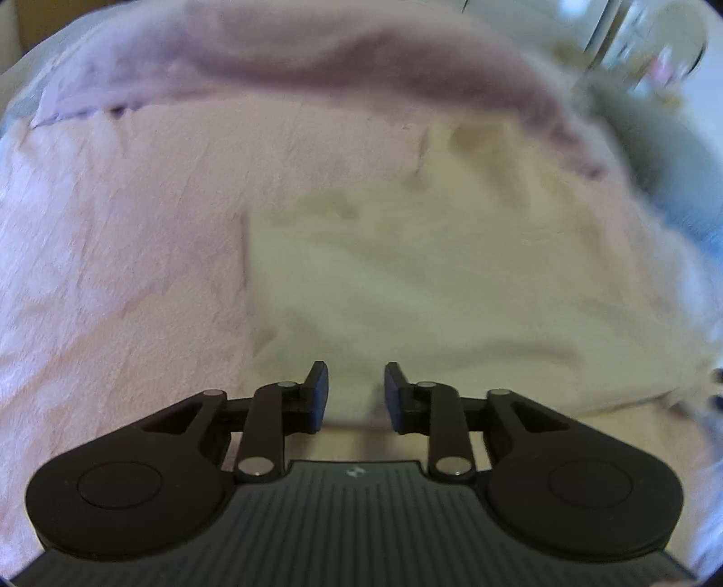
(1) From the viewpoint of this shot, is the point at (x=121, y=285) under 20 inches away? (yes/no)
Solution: yes
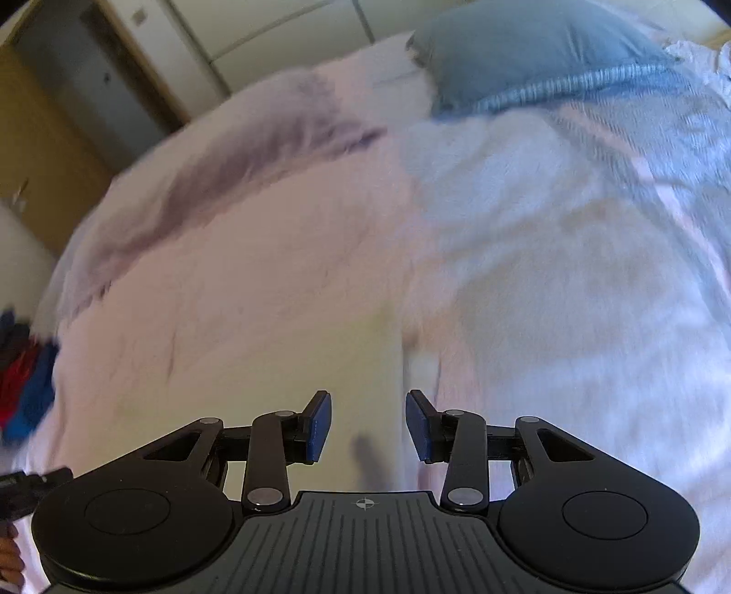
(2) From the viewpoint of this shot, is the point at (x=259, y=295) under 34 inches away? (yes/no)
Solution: yes
